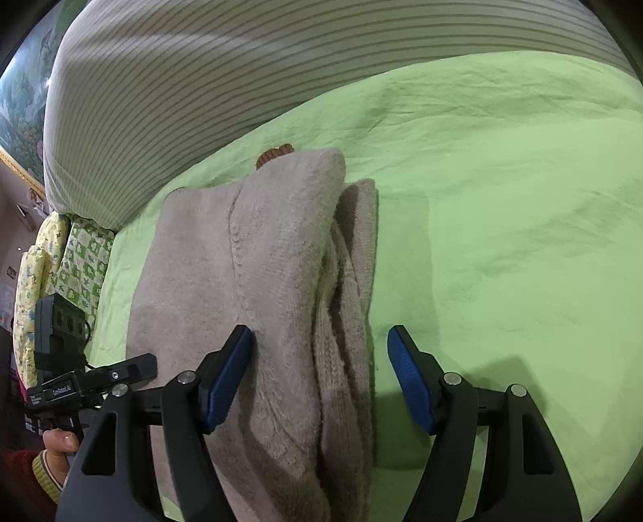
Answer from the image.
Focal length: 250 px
<question>From this vantage point, how far off is the sweater located at x=261, y=273? A rough figure will do.</question>
<answer>Estimated at 119 mm.</answer>
<question>From this vantage point, how far off is the spot at pixel x=461, y=390? A rough figure will do.</question>
<answer>Estimated at 66 mm.</answer>
<question>From this vantage point, how far off is the striped grey-white duvet located at x=241, y=68? A rough figure will do.</question>
<answer>Estimated at 162 mm.</answer>
<question>From this vantage point, how far off is the spot at pixel x=475, y=116? A rough figure will do.</question>
<answer>Estimated at 112 mm.</answer>
<question>From this vantage point, how far off is the spot at pixel x=309, y=105? A rough figure will do.</question>
<answer>Estimated at 177 mm.</answer>
<question>From this vantage point, how far off is the spot at pixel x=484, y=162? A rough figure will do.</question>
<answer>Estimated at 106 mm.</answer>
<question>closest to cam between the spot at pixel x=270, y=322 and the spot at pixel x=403, y=230?</question>
<answer>Going with the spot at pixel x=270, y=322.</answer>
